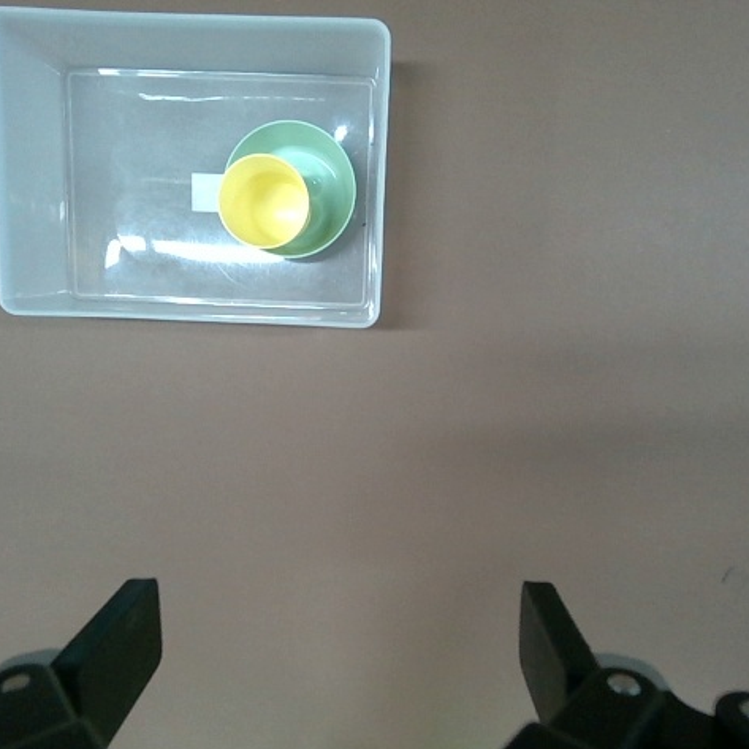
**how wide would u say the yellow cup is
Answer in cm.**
Approx. 7.5 centimetres.

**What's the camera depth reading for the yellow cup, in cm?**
Approx. 52.3 centimetres.

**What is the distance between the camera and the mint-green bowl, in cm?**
Approx. 57.5 centimetres.

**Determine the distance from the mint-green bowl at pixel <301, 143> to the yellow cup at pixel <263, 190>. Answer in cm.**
Approx. 8.5 centimetres.

